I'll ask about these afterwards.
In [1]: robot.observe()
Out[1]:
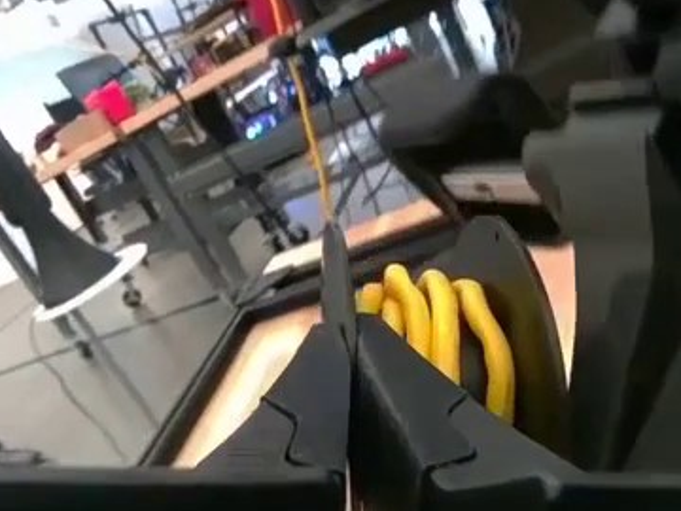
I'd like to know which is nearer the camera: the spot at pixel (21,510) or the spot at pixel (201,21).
spot at pixel (21,510)
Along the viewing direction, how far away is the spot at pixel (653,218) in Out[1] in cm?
11.6
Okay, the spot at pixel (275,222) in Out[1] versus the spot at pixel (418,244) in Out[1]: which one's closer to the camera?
spot at pixel (418,244) in Out[1]
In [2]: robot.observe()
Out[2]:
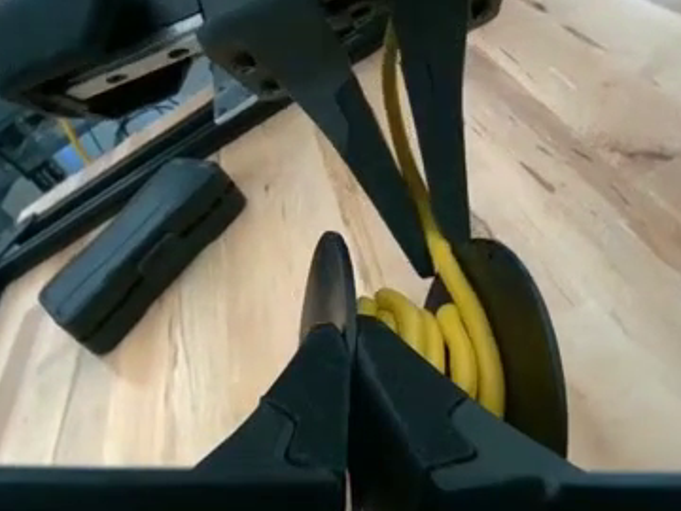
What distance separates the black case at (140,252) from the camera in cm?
41.3
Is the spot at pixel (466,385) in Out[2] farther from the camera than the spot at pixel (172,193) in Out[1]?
no
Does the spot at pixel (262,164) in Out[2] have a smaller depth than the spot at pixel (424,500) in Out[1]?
no
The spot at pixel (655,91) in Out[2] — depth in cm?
32.0
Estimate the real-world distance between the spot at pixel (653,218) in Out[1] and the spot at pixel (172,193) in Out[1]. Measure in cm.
254.1
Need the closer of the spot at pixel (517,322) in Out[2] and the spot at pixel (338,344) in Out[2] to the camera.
spot at pixel (338,344) in Out[2]
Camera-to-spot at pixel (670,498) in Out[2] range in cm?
3.6
